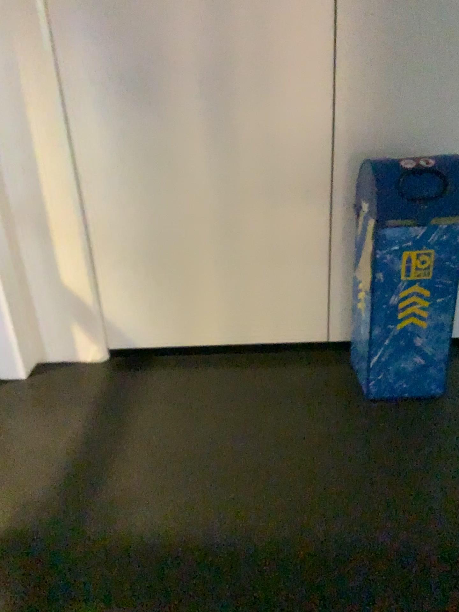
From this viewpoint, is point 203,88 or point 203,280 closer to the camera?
point 203,88

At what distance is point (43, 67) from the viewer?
7.58ft

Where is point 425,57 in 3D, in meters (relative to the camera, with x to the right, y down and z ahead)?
(0.86, -1.06, 2.25)

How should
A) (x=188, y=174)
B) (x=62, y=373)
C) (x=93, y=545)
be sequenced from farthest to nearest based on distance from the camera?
(x=62, y=373) → (x=188, y=174) → (x=93, y=545)

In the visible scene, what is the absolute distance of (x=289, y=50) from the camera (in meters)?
2.26

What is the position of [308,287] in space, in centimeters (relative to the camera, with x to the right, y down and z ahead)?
(42, -7, 272)

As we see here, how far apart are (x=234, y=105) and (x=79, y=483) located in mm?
1771

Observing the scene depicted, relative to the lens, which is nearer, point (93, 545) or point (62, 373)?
point (93, 545)

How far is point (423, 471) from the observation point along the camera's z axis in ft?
6.61

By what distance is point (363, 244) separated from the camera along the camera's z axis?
87.5 inches

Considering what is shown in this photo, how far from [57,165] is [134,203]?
403 mm

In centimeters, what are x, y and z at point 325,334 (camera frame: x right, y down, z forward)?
(53, 20, 284)

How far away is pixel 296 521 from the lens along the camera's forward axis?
6.00 feet

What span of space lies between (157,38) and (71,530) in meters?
2.04

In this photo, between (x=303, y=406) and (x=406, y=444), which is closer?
(x=406, y=444)

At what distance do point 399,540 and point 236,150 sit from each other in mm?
1763

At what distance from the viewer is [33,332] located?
9.28 feet

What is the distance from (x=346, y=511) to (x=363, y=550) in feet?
0.54

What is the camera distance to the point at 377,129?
237cm

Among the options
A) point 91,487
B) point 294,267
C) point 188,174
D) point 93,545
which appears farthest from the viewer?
point 294,267

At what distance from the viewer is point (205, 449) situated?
221 centimetres

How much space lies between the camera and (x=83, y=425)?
7.90 ft

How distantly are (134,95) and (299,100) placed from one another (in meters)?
0.76
